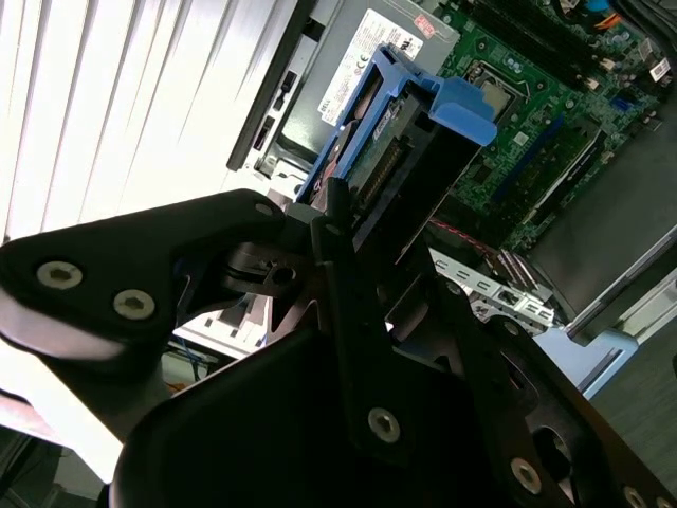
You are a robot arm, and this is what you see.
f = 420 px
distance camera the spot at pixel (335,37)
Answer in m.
It's 0.272 m away.
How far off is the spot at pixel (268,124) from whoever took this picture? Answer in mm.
Close to 293 mm.
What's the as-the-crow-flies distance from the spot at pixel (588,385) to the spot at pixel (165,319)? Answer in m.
~0.719 m
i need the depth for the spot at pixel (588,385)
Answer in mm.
629 mm, roughly.
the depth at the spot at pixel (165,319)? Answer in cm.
I'd say 7.0 cm.
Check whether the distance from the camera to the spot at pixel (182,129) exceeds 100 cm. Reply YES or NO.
NO.
